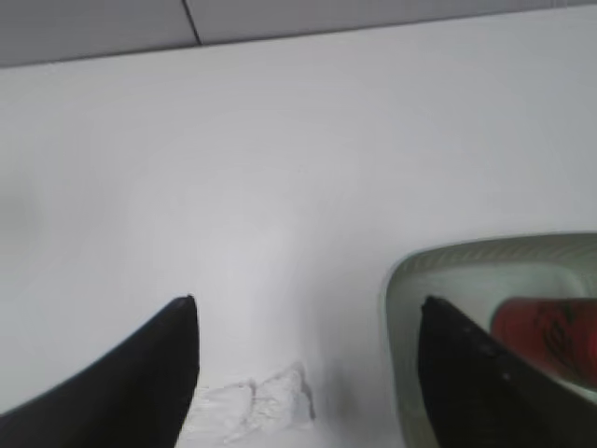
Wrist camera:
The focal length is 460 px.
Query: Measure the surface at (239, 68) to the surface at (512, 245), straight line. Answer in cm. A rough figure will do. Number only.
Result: 29
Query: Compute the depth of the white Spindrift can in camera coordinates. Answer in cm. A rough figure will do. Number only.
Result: No white Spindrift can visible
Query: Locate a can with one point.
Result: (546, 322)
